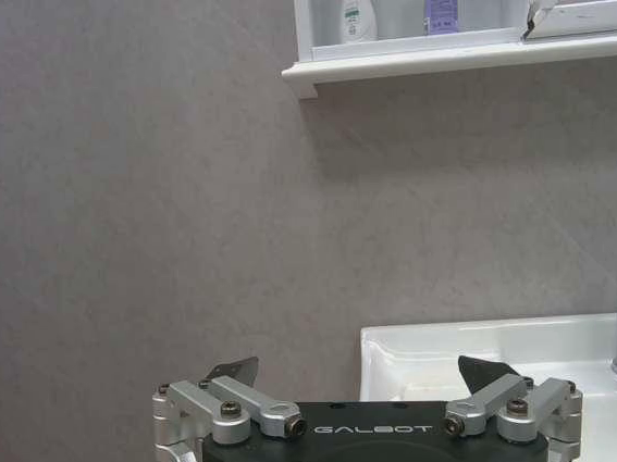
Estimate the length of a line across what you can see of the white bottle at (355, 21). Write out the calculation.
Actual size ≈ 4.4 cm
Edge pixels: (341, 21), (375, 21)
Apparent size = 375 - 341 = 34 px
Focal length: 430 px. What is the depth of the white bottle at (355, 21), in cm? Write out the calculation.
Distance = focal length · actual size / apparent size = 430 · 4.4 / 34 = 55.6 cm
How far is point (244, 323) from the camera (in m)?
0.722
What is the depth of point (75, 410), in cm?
77.2
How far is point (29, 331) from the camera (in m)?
0.745
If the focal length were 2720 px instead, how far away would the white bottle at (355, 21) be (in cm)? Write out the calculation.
Distance = focal length · actual size / apparent size = 2720 · 4.4 / 34 = 352.0 cm
